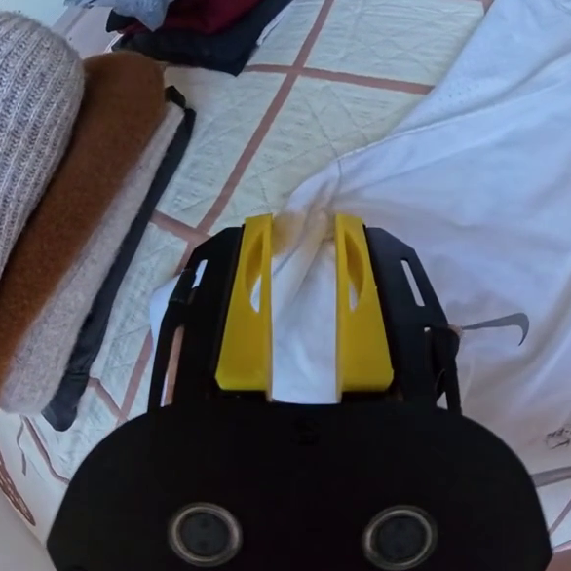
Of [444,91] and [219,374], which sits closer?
[219,374]

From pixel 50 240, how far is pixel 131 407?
0.18m

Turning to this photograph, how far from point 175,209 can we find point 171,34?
0.26m

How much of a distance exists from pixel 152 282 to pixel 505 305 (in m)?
0.30

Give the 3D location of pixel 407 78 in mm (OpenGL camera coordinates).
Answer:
(120, 192, -194)

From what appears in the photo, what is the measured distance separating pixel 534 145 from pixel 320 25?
28.0cm

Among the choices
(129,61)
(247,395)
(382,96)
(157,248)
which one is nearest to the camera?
(247,395)

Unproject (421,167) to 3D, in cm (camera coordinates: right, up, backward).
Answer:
(11.0, 9.0, -18.8)

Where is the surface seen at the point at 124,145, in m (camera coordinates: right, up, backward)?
(-0.138, 0.109, -0.185)

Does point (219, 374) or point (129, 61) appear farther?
point (129, 61)

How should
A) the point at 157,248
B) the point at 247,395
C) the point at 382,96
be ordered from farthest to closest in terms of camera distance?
the point at 157,248 > the point at 382,96 > the point at 247,395

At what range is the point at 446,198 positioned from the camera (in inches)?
7.11

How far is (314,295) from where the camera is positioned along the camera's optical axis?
207 mm

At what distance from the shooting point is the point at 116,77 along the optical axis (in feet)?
0.52

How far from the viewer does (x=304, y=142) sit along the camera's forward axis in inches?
8.68

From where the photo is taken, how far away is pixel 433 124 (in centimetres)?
18.2

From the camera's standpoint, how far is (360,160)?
195 millimetres

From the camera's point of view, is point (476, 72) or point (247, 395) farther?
point (476, 72)

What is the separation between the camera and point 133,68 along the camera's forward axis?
16.1cm

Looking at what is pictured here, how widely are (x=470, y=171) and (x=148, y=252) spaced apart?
0.30 metres

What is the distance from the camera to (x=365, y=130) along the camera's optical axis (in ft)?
0.67

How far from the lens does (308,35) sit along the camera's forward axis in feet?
0.76

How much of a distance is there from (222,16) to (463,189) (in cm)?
31.4
